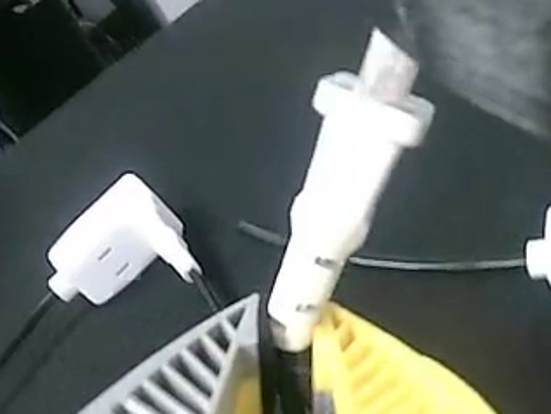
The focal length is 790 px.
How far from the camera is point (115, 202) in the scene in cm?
32.5

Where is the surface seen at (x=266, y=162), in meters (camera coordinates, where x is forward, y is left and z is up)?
(0.346, 0.004, 0.019)

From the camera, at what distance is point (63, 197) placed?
395mm

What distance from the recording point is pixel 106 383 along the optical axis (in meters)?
0.301

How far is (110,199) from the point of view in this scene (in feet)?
1.073

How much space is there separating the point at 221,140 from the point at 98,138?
0.083m

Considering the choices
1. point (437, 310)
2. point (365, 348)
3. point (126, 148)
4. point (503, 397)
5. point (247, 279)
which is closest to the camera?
point (365, 348)

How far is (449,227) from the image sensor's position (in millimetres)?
284

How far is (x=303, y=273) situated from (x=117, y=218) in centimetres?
21.0

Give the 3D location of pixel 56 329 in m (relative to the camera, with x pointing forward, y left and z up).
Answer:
(0.333, 0.090, -0.050)

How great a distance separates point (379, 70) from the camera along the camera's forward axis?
10.2cm

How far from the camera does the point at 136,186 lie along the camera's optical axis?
327mm

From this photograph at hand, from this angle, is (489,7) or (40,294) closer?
(489,7)

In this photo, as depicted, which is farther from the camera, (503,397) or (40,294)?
(40,294)

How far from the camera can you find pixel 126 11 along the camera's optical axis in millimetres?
1631

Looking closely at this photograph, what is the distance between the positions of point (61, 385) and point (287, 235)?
10.4 cm

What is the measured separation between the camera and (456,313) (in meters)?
0.257

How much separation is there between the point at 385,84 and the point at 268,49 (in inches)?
12.22

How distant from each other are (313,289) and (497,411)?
130mm

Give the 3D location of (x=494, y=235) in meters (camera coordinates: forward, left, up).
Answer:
(0.272, -0.076, -0.010)

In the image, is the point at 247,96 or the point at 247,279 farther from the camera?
the point at 247,96

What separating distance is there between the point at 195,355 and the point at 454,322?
15.5 cm

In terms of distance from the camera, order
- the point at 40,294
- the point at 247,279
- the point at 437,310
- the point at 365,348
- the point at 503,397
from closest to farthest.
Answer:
the point at 365,348
the point at 503,397
the point at 437,310
the point at 247,279
the point at 40,294
